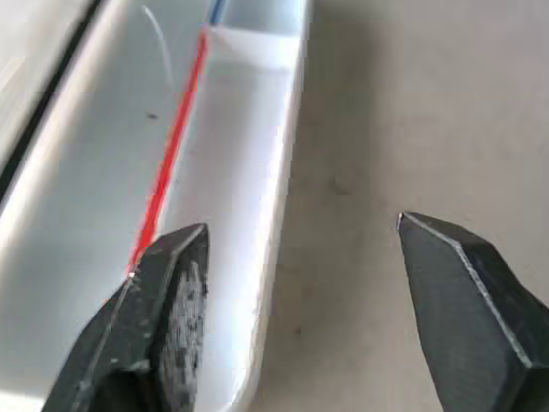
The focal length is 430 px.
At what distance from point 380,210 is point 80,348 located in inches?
3.58

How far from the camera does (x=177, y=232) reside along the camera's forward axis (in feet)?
0.354

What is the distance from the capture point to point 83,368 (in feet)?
0.196

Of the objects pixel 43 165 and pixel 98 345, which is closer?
pixel 98 345

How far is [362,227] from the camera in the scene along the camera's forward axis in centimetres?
12.5

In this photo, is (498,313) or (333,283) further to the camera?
(333,283)

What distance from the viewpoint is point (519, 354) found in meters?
0.060

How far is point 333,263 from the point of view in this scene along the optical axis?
0.389 ft

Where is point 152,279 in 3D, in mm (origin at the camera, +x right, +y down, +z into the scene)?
(-21, 13, 72)

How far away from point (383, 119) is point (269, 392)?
94mm

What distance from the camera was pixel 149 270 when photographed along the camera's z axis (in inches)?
2.99

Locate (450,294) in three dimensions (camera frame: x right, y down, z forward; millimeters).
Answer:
(31, 16, 76)

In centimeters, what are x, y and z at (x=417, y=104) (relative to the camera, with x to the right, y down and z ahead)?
(5.0, -3.5, 14.8)

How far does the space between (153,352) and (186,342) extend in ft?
0.034

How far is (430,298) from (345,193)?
0.171 ft

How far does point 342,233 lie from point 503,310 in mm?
61

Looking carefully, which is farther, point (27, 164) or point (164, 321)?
point (27, 164)

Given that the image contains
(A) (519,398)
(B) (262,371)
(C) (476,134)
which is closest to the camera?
(A) (519,398)

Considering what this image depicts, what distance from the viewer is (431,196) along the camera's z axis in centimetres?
13.1

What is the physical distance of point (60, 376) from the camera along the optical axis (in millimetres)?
61

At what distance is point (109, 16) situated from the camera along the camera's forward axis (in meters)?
0.157

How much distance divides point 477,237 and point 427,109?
8.1cm

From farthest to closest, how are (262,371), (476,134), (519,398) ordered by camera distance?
(476,134) → (262,371) → (519,398)
